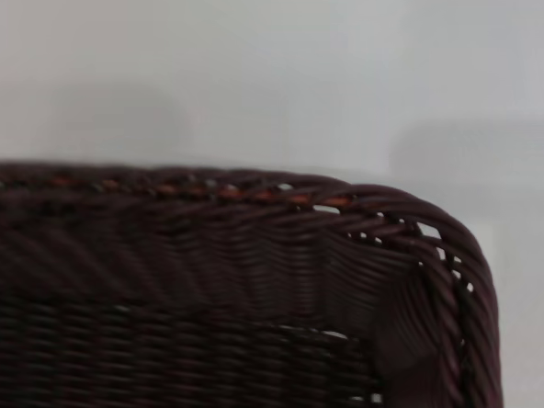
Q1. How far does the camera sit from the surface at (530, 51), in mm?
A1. 326 mm or so.

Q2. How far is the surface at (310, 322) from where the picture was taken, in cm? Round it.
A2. The depth is 31 cm.

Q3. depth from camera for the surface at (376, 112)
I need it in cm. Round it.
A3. That's 32 cm.

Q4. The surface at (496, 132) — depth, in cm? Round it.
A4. 32 cm, roughly.

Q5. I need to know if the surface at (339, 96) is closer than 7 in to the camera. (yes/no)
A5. No.

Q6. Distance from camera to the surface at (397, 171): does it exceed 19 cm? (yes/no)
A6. Yes.

